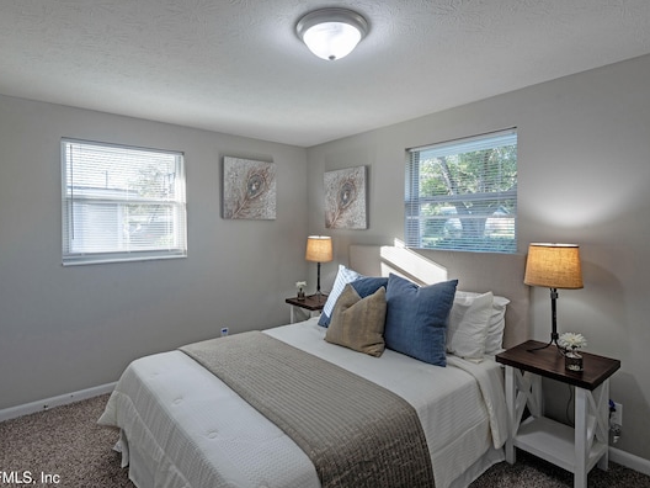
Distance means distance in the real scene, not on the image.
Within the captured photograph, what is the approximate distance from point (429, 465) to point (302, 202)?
10.4 ft

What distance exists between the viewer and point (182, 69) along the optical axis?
7.36 feet

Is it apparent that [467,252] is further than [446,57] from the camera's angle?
Yes

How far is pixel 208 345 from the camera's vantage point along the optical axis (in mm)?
2491

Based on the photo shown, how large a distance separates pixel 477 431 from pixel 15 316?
10.7 feet

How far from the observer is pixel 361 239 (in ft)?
12.5

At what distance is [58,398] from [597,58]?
4400 mm

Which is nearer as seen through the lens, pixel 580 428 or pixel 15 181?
pixel 580 428

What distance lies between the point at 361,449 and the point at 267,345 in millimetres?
1149

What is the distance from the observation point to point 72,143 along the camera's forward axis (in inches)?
115

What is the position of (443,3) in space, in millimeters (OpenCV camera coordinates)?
(519, -1055, 1605)

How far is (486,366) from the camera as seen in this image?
2.28 meters

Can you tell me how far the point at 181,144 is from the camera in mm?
3468

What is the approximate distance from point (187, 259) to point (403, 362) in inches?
89.9

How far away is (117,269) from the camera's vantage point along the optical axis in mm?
3147

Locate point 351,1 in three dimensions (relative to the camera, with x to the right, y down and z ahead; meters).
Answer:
(0.11, -1.05, 1.58)

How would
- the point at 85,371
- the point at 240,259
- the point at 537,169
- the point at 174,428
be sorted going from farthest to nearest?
the point at 240,259 → the point at 85,371 → the point at 537,169 → the point at 174,428

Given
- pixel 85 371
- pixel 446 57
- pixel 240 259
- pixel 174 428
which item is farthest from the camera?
pixel 240 259

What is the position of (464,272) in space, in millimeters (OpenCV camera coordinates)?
(1065, 220, 2833)

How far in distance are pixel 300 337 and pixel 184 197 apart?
70.9 inches

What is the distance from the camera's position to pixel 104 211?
10.2 ft

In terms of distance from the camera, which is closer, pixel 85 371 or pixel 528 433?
pixel 528 433

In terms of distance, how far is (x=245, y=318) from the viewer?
3.96 metres
